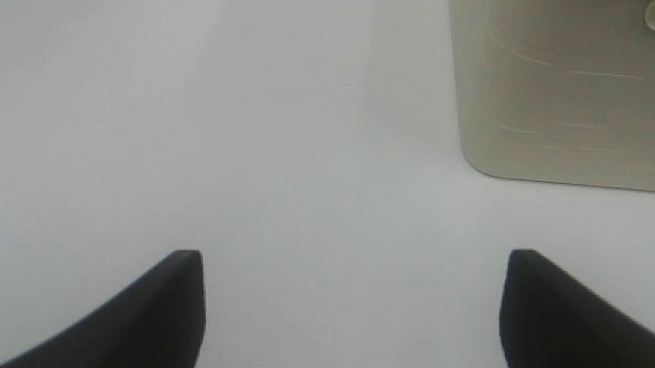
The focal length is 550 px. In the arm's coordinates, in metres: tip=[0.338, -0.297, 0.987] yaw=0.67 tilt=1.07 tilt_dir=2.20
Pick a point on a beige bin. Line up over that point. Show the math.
Beige bin: at (573, 66)
Where the gripper would land: below the image
Error right in the image ≈ 0.151 m
Error up in the image ≈ 0.208 m
Image right, in the arm's axes = (cos(yaw), sin(yaw)) = (cos(0.67), sin(0.67)) = (0.784, 0.621)
Image up, in the arm's axes = (-sin(yaw), cos(yaw)) = (-0.621, 0.784)
Move = error right * image right + error up * image up = 0.151 * (0.784, 0.621) + 0.208 * (-0.621, 0.784) = (-0.011, 0.257) m
New position = tip + move = (0.338, -0.297) + (-0.011, 0.257) = (0.327, -0.040) m
Distance to move = sqrt((-0.011)^2 + 0.257^2) = 0.257 m
Already lined up (within 0.02 m)? 0.257 >= 0.02, so no
